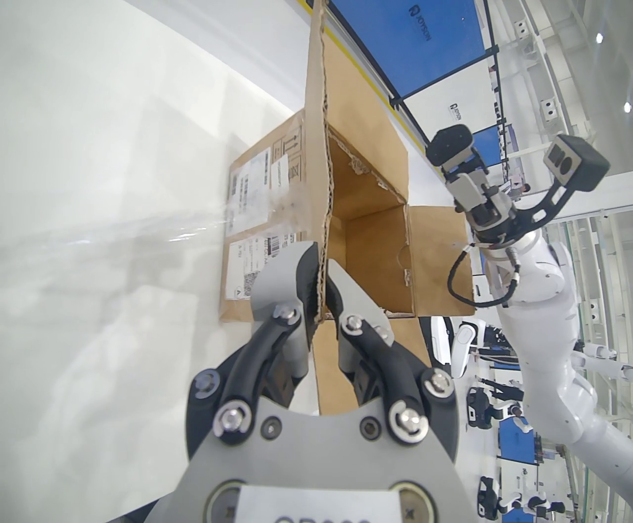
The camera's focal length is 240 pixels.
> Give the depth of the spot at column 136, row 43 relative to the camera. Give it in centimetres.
Approx. 27.2 cm
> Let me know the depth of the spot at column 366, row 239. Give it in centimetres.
Approx. 54.8 cm
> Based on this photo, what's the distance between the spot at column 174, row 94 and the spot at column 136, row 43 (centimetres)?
Approx. 6.8 cm
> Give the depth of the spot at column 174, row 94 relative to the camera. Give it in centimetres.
Approx. 30.6 cm
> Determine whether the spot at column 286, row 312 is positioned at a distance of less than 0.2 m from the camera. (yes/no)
Yes
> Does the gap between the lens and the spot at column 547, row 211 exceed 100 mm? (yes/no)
Yes
